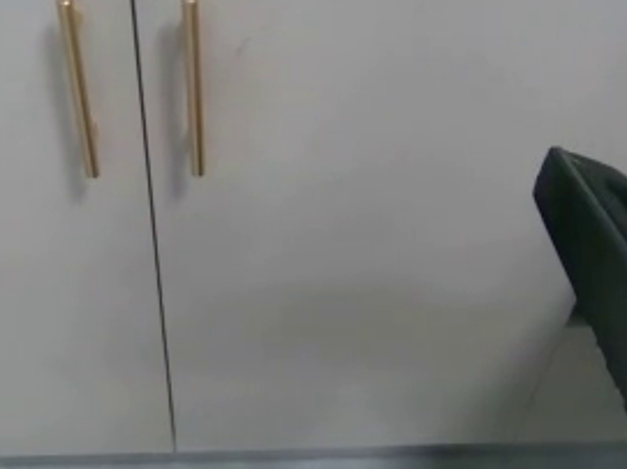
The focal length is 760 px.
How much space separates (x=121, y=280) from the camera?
0.671 meters

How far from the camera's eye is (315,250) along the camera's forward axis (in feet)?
2.223

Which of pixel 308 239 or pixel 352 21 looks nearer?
pixel 352 21

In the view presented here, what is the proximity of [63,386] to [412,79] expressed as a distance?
0.481 meters

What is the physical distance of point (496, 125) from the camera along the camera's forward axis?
60.6cm

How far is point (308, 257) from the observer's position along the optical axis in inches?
26.91

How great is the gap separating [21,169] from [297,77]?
0.228m

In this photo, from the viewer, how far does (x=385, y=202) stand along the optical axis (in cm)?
64.8

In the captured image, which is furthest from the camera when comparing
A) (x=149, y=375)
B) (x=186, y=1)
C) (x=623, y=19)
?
(x=149, y=375)

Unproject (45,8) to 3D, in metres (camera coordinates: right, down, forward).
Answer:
(-0.179, -0.151, 0.478)

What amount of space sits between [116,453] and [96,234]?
44.9cm

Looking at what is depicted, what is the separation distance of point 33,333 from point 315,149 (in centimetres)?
33.7

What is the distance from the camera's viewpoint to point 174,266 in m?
0.668

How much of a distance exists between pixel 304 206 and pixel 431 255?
135 mm

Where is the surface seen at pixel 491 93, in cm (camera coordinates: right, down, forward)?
(12.9, -10.5, 58.4)

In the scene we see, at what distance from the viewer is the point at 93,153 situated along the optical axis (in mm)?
545

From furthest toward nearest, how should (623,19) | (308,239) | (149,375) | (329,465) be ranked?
(329,465) → (149,375) → (308,239) → (623,19)

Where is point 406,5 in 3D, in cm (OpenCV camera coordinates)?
(6.0, -15.5, 52.0)

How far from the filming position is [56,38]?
0.494 m

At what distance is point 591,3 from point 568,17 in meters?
0.016

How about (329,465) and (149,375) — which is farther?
(329,465)

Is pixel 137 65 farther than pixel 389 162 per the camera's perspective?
No

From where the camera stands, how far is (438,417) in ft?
2.937
